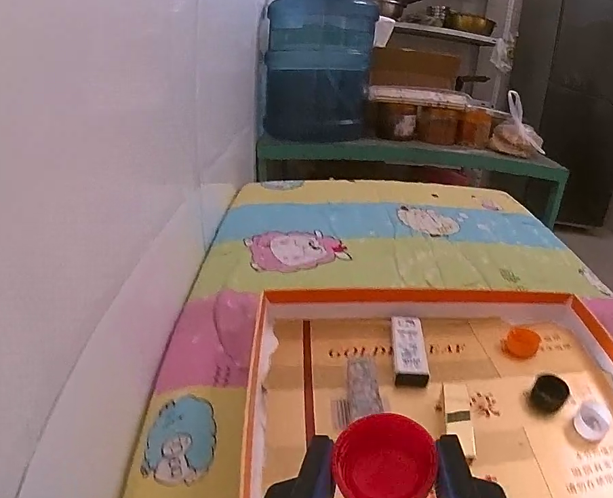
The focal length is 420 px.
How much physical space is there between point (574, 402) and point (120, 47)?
42.6 cm

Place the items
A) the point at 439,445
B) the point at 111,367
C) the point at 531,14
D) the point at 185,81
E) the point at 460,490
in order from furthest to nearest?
the point at 531,14 > the point at 185,81 > the point at 111,367 > the point at 439,445 > the point at 460,490

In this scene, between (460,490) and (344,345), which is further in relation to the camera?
(344,345)

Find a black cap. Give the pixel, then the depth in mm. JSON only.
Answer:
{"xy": [549, 392], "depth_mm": 254}

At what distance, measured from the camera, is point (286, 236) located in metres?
0.529

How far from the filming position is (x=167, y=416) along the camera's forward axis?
0.267 meters

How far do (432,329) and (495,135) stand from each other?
0.870m

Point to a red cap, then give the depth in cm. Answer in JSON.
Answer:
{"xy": [385, 465], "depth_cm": 10.7}

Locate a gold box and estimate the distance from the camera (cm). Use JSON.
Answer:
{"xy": [460, 416], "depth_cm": 23.5}

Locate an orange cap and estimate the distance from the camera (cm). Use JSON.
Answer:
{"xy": [522, 341], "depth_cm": 31.3}

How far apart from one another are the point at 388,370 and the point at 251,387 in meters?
0.108

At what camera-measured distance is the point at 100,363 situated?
0.233 m

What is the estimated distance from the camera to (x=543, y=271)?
0.457m

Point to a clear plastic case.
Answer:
[363, 387]

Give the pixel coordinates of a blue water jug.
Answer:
(322, 63)

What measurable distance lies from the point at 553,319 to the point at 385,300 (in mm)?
173

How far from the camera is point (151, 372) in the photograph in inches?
12.22

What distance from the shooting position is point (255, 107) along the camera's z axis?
911 millimetres

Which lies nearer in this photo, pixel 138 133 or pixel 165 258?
pixel 138 133

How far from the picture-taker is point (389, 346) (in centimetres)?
32.9

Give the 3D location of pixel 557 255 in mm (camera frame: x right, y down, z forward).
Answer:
(343, -4, 505)

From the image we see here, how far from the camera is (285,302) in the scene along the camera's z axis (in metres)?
0.354

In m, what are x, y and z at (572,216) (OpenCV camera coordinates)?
(1.416, -0.245, 1.940)
